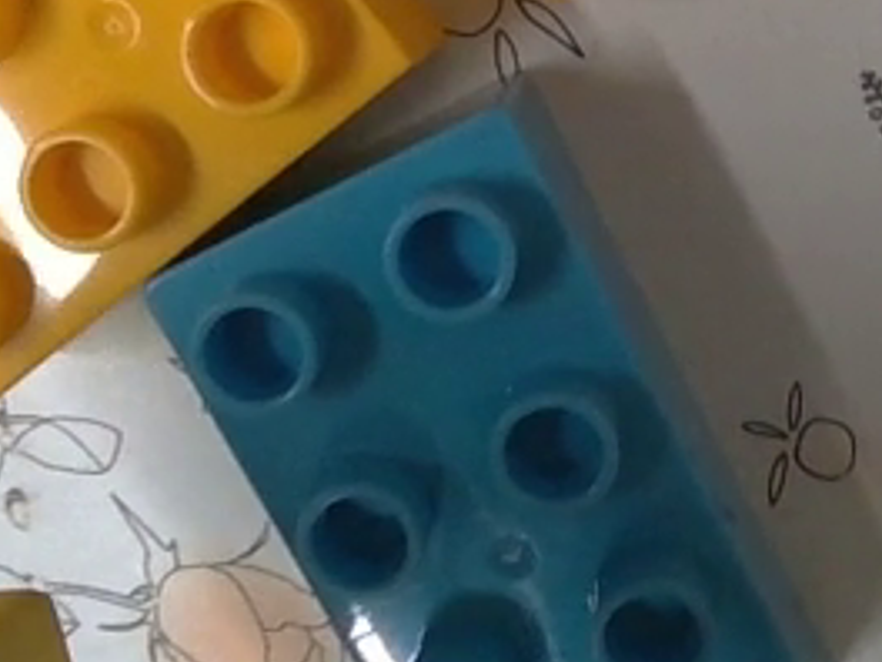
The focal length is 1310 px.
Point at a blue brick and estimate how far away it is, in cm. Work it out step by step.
Location: (516, 603)
Edge pixels: (343, 630), (702, 445)
Apparent span = sqrt((702 - 343)**2 + (630 - 445)**2) = 404 px
Actual span ~ 3.2 cm
Depth = focal length * actual span / apparent span = 1310 * 3.2 / 404 = 10.4 cm
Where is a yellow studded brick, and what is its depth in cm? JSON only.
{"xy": [48, 101], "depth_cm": 9.5}
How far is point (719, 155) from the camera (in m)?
0.112
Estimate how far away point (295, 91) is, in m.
0.090
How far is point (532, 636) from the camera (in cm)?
10.0
